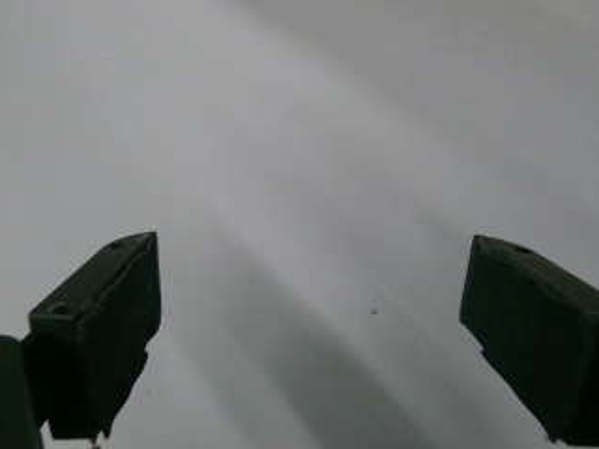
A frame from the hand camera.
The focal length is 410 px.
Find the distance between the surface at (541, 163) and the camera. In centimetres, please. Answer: 14.3 centimetres
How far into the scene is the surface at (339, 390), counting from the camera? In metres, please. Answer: 0.122 metres
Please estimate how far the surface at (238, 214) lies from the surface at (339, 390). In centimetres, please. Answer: 7.0 centimetres
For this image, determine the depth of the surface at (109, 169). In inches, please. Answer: 6.7 inches
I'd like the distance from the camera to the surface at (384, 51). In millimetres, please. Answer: 174 millimetres
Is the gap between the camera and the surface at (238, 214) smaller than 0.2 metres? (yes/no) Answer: yes
